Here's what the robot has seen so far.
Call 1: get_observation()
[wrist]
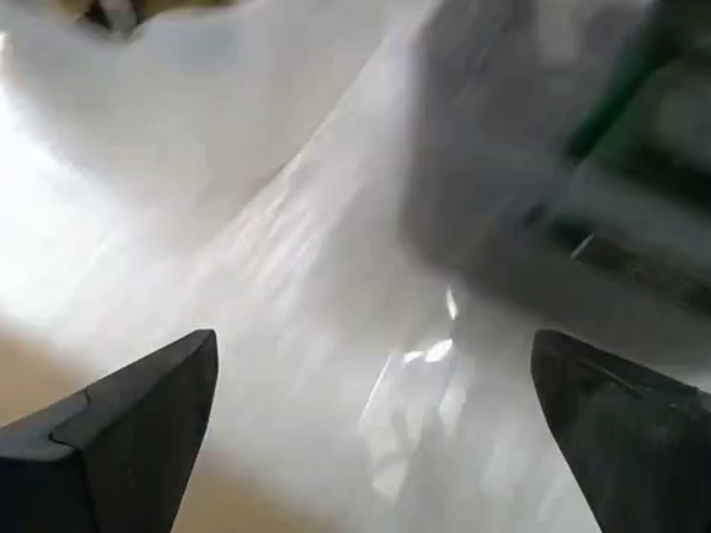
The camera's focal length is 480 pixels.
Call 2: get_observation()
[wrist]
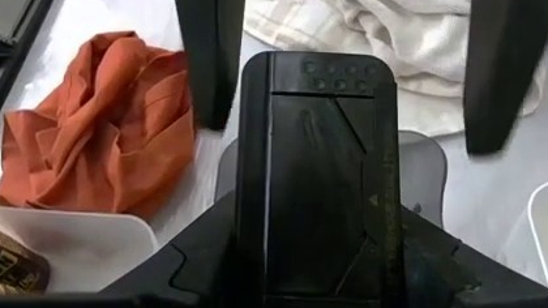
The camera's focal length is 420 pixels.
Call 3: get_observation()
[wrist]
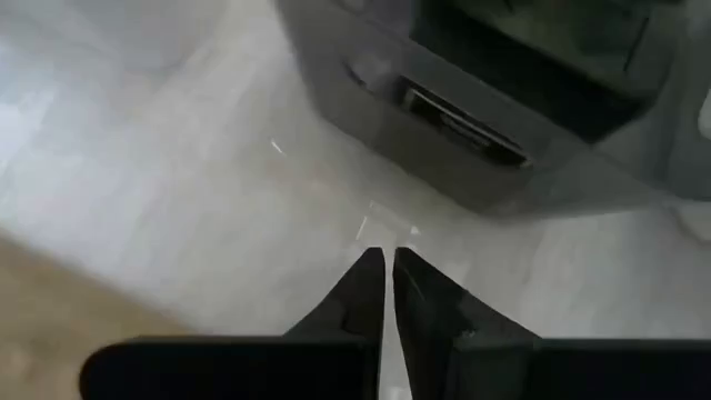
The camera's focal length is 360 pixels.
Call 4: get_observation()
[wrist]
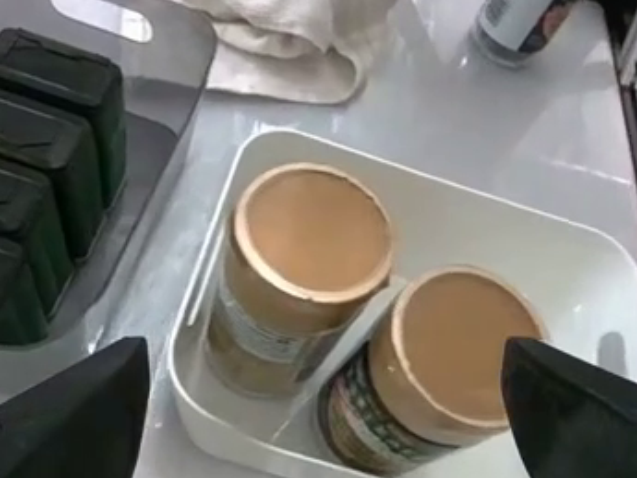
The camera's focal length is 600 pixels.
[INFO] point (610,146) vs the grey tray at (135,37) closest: The grey tray at (135,37)
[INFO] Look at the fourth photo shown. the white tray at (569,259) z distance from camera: 12.1 in
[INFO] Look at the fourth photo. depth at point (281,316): 8.4 in
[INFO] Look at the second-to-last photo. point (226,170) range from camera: 6.0 in
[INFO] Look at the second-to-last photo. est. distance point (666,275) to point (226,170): 7.7 in
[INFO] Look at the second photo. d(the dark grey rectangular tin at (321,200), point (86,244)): 11.1 in
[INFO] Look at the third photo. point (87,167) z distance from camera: 5.9 in
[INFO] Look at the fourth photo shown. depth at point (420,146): 16.2 in
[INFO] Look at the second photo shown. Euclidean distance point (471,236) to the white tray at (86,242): 11.0 in
